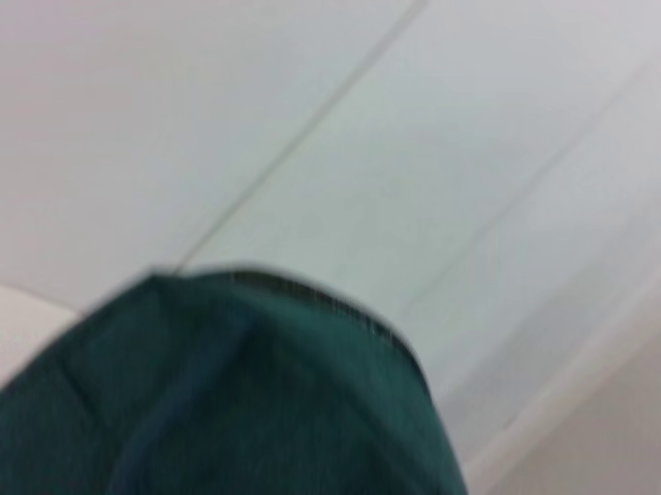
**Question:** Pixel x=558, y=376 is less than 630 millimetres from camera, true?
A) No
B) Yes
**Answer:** A

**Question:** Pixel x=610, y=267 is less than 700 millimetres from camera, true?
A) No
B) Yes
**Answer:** A

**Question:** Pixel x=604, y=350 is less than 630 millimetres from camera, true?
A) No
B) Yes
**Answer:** A

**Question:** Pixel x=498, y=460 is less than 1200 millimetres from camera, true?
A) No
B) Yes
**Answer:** A

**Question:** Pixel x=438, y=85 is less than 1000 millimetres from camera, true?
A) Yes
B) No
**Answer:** A

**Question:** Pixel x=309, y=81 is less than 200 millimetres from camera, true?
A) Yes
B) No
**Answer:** B

